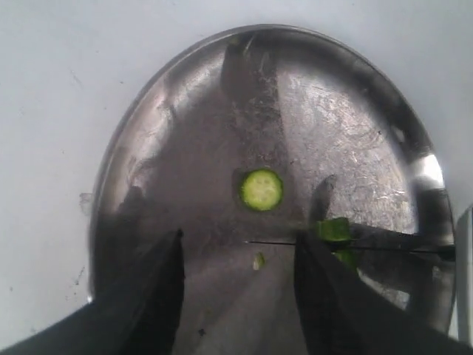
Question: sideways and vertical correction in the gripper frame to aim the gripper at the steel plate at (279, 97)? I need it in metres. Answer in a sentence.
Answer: It's 0.027 m to the right and 0.028 m up.

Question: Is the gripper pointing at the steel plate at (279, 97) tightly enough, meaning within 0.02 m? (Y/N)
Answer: N

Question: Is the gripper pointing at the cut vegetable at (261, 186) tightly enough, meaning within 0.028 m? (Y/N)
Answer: Y

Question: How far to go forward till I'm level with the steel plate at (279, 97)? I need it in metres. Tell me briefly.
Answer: 0.130 m ahead.

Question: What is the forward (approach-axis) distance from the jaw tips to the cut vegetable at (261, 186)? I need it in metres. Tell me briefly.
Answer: 0.077 m in the pointing direction.

